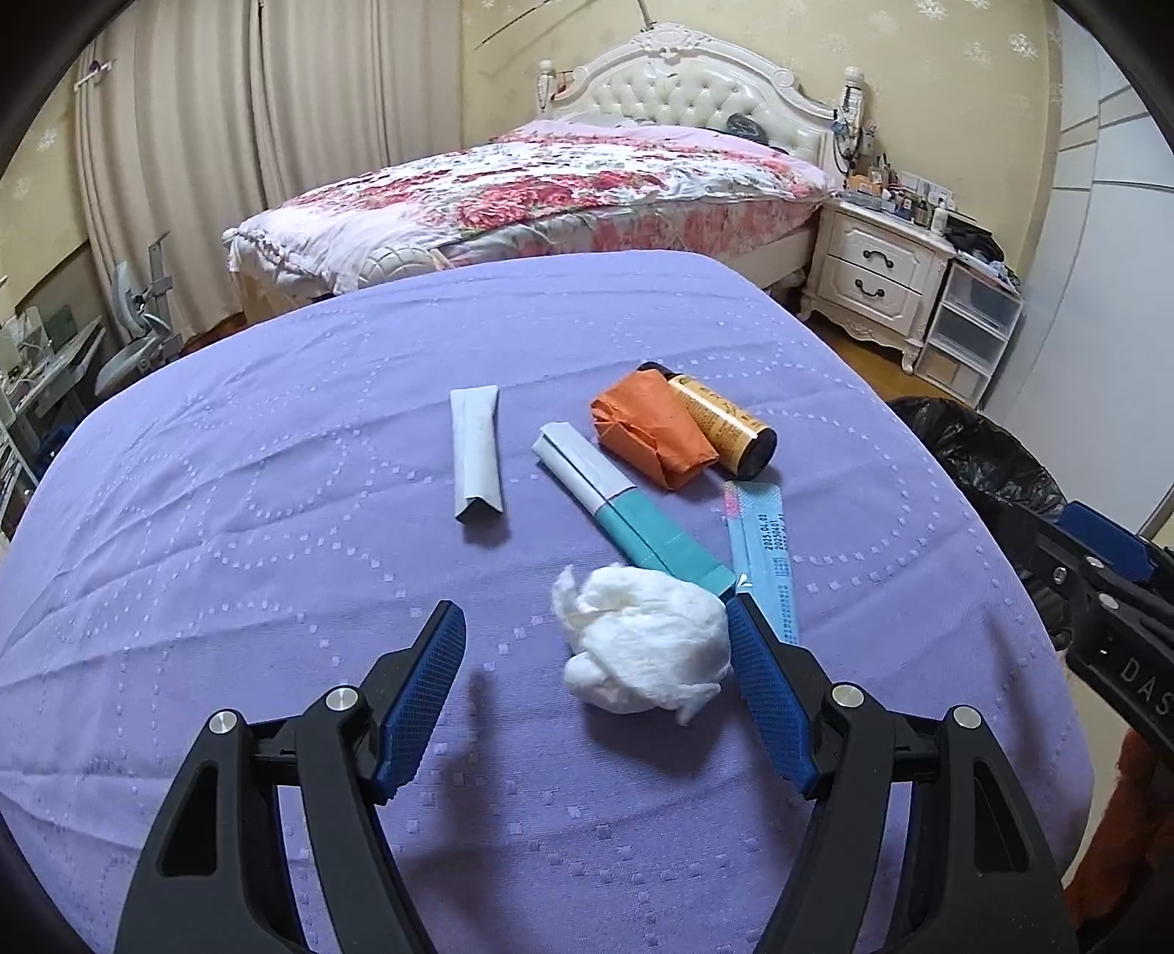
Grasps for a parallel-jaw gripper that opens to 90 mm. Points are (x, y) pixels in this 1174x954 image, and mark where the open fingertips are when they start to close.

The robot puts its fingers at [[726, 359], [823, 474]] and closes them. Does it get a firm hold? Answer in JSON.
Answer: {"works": false, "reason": "misses"}

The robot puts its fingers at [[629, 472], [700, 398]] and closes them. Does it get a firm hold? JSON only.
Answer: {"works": true}

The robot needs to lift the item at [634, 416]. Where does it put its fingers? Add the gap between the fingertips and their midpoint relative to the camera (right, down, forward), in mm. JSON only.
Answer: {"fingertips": [[581, 410], [781, 473]], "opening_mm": 90, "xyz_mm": [35, -22, 184]}

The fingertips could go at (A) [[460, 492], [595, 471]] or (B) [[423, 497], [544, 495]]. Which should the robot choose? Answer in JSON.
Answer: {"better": "B", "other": "blocked"}

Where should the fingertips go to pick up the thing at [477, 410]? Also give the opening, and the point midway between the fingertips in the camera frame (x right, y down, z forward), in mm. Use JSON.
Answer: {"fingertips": [[431, 455], [521, 437]], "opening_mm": 40, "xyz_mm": [-50, -20, 186]}

